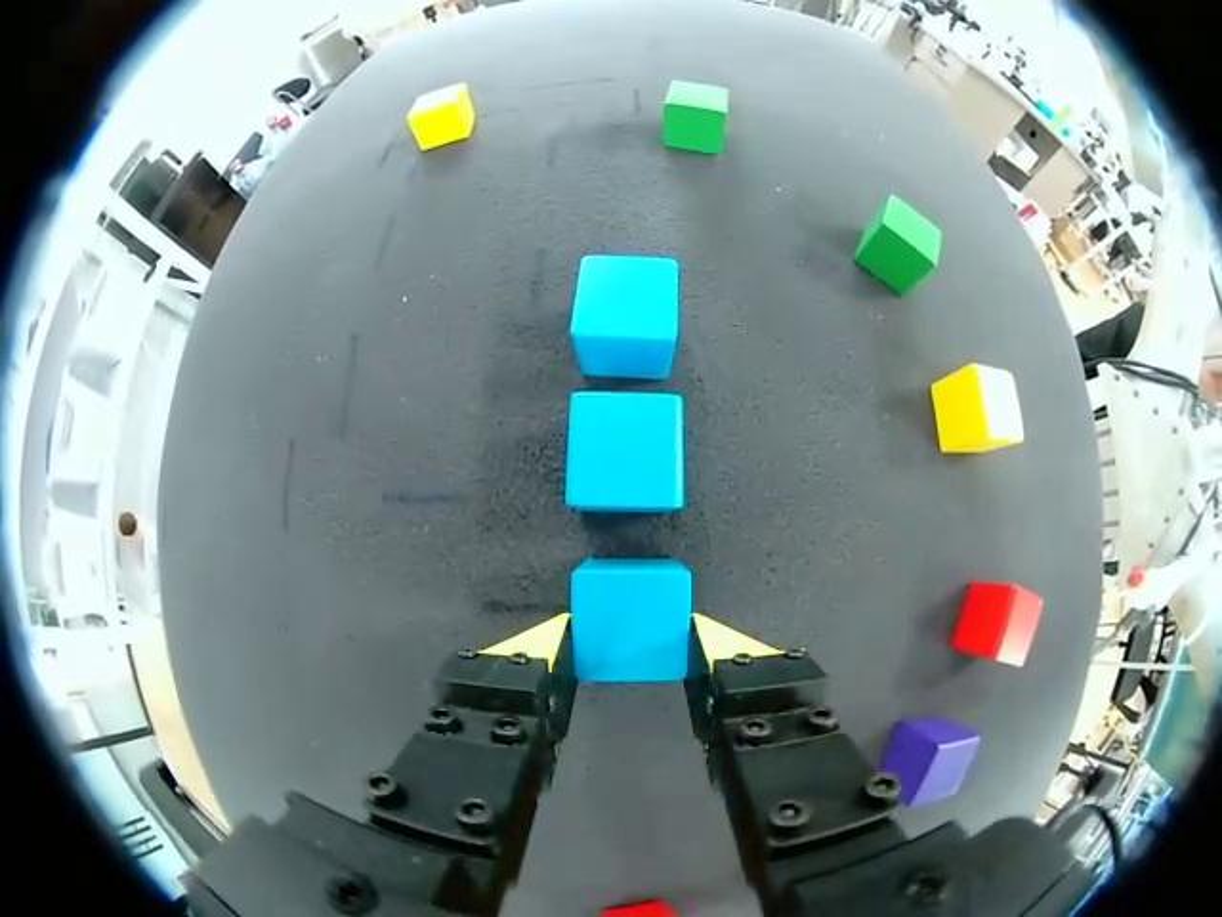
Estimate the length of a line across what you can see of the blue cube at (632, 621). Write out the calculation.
True size: about 2.9 cm
Edges: (571, 621), (692, 621)
Size in the image = 692 - 571 = 121 px
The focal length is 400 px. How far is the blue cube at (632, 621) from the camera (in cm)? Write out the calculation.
Depth = focal length * true size / size in the image = 400 * 2.9 / 121 = 9.6 cm
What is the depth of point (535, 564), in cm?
12.7
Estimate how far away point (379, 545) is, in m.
0.127
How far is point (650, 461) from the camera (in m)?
0.102
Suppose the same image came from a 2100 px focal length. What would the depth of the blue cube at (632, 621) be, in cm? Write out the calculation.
Depth = focal length * true size / size in the image = 2100 * 2.9 / 121 = 50.3 cm
